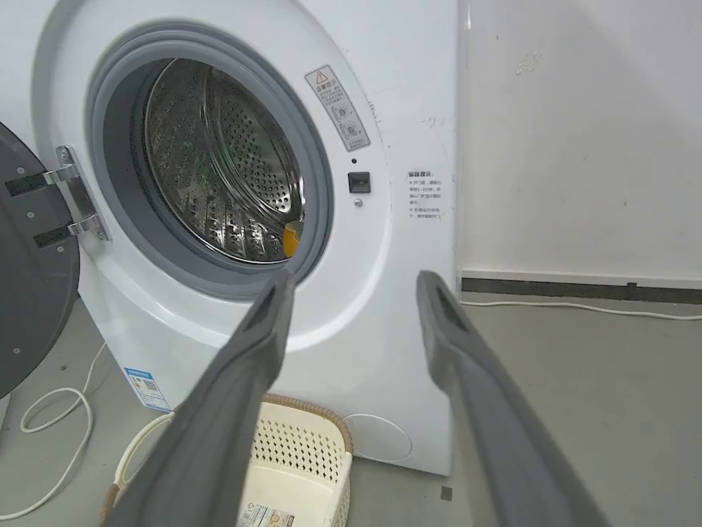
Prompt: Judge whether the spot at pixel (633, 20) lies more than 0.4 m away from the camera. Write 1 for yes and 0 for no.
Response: 1

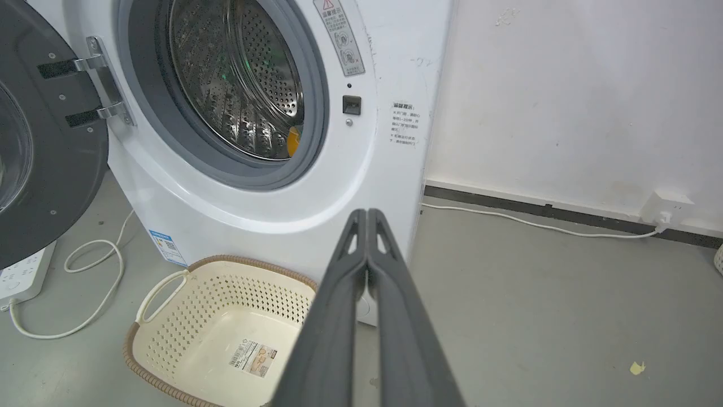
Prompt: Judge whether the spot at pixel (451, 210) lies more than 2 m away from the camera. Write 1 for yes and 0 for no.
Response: 0

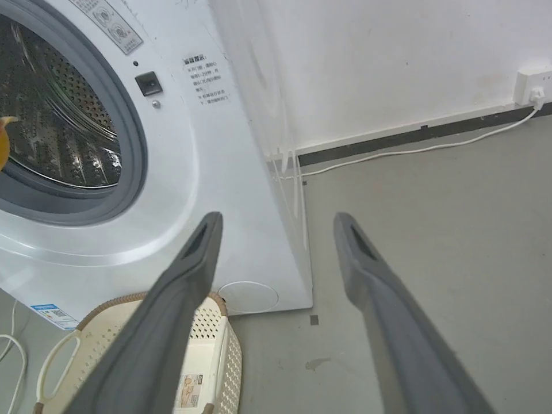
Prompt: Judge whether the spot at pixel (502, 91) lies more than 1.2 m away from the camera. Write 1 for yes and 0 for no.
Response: 0

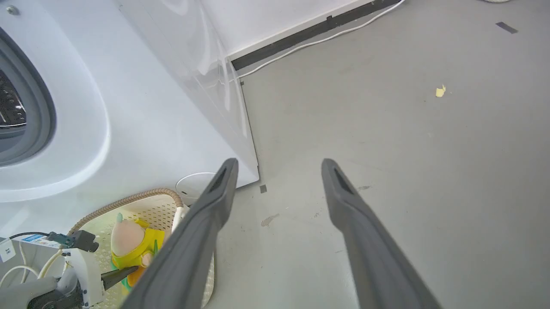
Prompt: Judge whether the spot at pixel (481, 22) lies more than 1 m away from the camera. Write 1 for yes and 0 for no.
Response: 0

